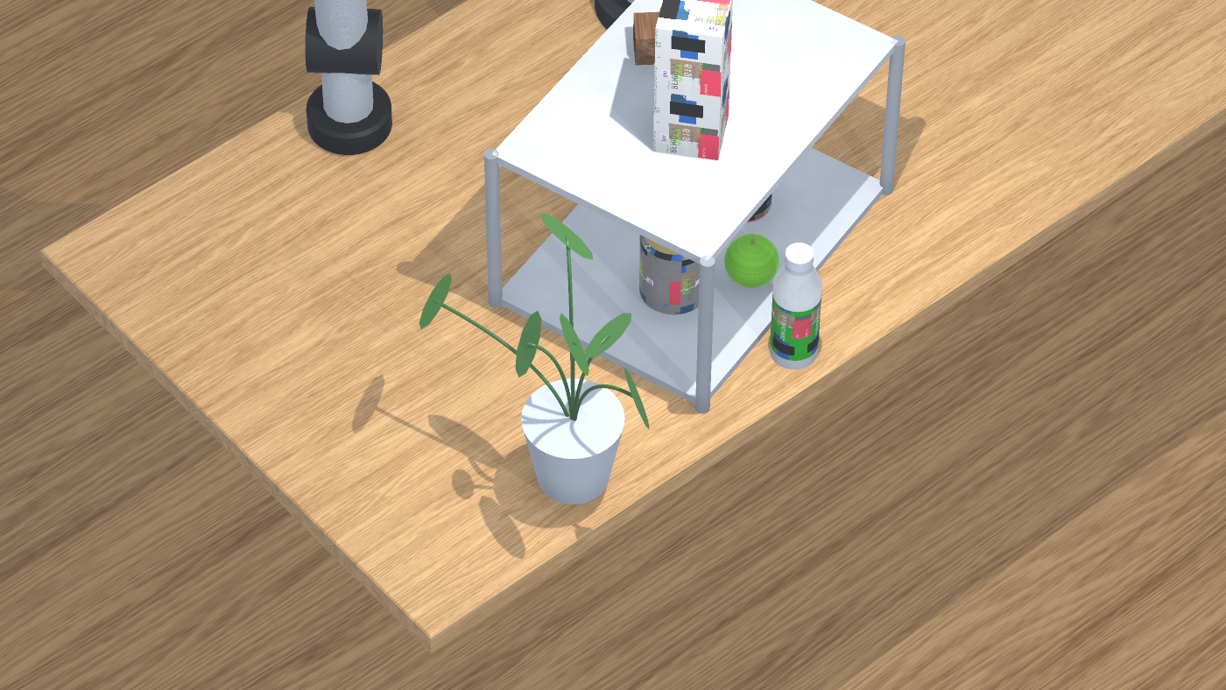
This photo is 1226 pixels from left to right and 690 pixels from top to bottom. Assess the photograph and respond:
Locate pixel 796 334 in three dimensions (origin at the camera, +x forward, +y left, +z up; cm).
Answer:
(432.8, -19.5, 1.1)

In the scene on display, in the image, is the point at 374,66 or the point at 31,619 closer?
the point at 374,66

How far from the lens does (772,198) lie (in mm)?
4518

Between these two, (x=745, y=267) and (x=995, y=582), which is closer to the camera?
(x=745, y=267)

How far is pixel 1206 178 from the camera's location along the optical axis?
17.809 feet

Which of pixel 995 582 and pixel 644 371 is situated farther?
pixel 995 582

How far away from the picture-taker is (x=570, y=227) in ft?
14.729

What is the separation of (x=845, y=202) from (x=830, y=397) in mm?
703

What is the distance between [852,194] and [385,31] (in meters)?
1.252

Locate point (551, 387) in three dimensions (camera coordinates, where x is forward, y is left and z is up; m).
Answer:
(4.187, 0.064, -0.044)

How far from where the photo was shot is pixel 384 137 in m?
4.578

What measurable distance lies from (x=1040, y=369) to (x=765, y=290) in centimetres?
87.5

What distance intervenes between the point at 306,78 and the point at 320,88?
0.957 metres

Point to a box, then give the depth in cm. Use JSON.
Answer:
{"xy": [692, 77], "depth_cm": 415.8}

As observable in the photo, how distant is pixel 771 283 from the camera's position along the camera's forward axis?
4.438 metres

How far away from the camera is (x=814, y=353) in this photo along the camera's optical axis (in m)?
4.370

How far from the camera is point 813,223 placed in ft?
14.745

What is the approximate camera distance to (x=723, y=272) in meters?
4.447
